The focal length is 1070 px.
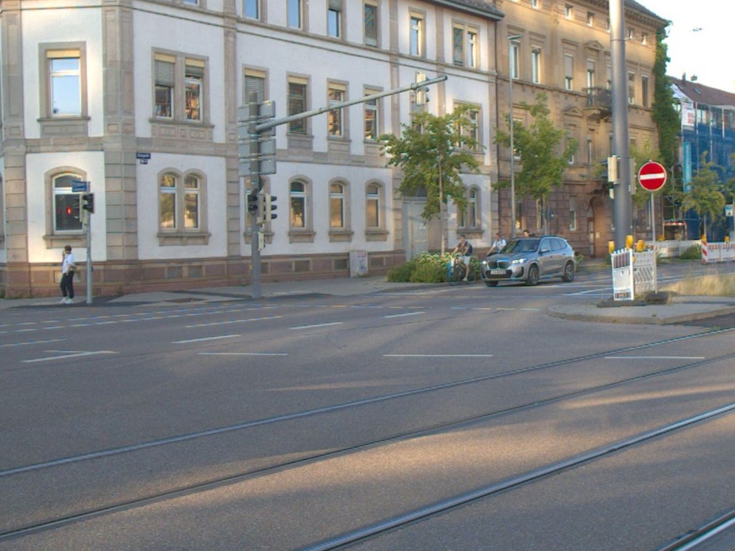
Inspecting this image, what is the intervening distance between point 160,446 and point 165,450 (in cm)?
24

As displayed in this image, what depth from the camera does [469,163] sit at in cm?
4312

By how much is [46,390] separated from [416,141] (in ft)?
98.0

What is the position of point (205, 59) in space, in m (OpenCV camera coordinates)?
(-5.67, -7.22, 37.65)

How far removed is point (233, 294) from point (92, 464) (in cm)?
2808

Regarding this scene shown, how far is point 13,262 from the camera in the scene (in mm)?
35441

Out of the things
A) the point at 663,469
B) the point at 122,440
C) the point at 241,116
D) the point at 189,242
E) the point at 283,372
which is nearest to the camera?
the point at 663,469

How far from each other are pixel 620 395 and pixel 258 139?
25212 mm

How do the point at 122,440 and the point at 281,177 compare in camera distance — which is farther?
the point at 281,177

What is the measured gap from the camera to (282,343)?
16.7 meters

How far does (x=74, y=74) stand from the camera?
35.3 meters

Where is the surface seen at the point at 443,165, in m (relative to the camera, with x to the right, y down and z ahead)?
(3.06, -4.19, 42.65)

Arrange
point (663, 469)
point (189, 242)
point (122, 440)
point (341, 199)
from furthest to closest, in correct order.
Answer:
point (341, 199) > point (189, 242) > point (122, 440) > point (663, 469)

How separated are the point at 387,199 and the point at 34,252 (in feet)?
53.1

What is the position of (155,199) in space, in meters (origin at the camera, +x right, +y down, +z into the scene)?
(-7.05, -2.42, 35.99)

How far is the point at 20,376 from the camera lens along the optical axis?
44.9 feet

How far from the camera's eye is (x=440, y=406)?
9711 millimetres

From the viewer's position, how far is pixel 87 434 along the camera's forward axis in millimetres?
8949

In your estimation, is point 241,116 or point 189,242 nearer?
point 241,116

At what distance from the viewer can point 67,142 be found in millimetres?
35061

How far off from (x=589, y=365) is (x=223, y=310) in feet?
54.8

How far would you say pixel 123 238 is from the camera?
35.0 meters

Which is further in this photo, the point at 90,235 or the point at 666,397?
the point at 90,235
